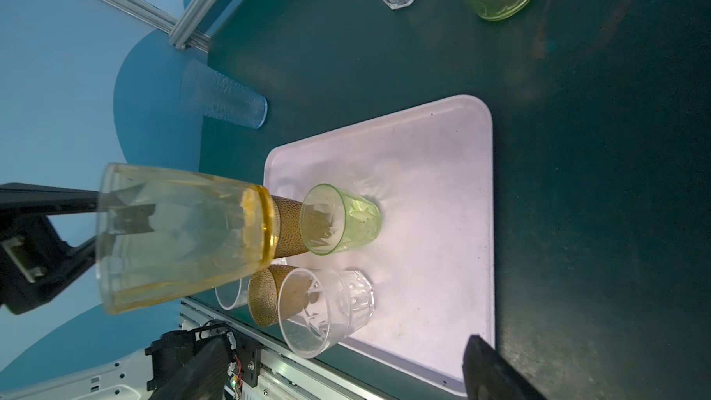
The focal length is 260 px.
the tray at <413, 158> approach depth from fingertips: 231 millimetres
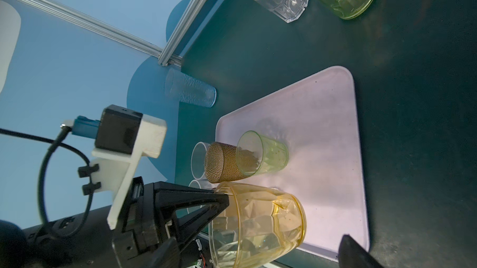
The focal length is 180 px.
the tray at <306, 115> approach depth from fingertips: 243 millimetres
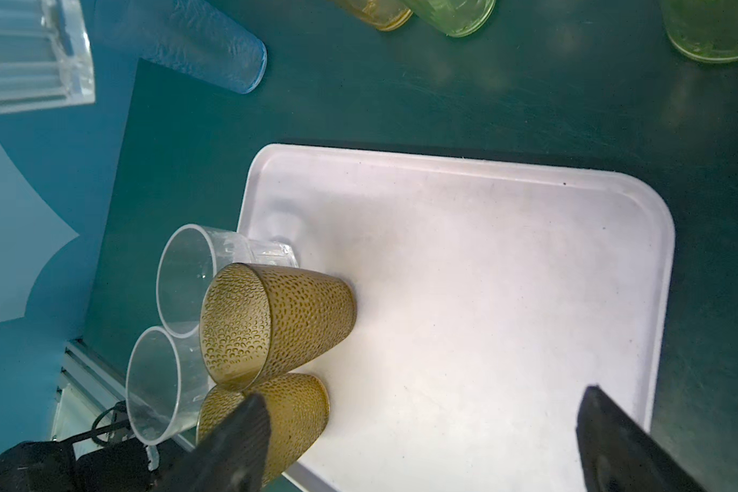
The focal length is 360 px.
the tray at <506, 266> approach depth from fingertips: 144 millimetres
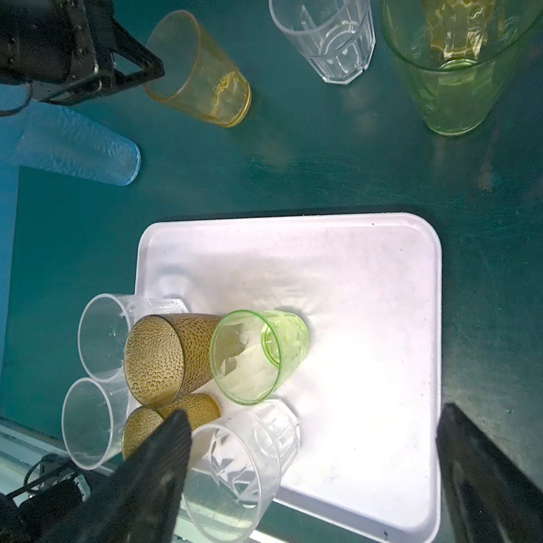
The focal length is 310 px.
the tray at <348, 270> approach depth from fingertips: 203 millimetres
